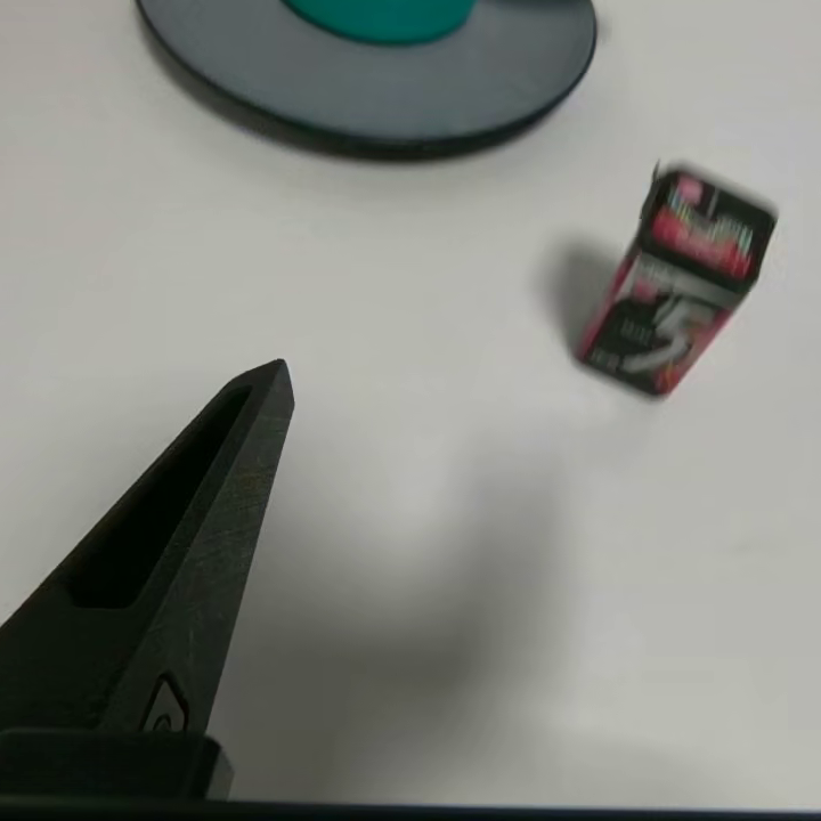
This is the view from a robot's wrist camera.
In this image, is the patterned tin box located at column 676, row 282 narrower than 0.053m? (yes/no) yes
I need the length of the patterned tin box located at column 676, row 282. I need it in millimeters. Maybe 82mm.
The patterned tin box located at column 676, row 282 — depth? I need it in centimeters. About 23.9cm.
